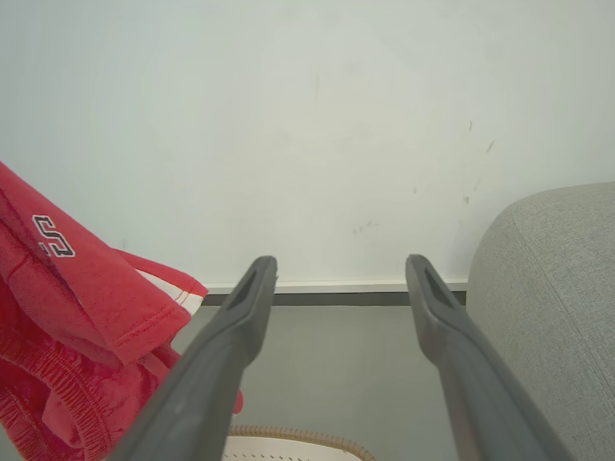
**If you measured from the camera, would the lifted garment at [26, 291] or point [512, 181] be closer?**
The lifted garment at [26, 291] is in front.

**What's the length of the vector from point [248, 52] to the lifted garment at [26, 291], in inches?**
About 18.2 in, straight-line.

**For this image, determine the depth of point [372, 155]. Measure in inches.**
Somewhere near 21.5 in.

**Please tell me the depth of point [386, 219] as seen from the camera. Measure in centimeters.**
Its depth is about 59.5 cm.

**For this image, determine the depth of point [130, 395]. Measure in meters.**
It's roughly 0.204 m from the lens.

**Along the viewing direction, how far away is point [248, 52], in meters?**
Maybe 0.522 m.

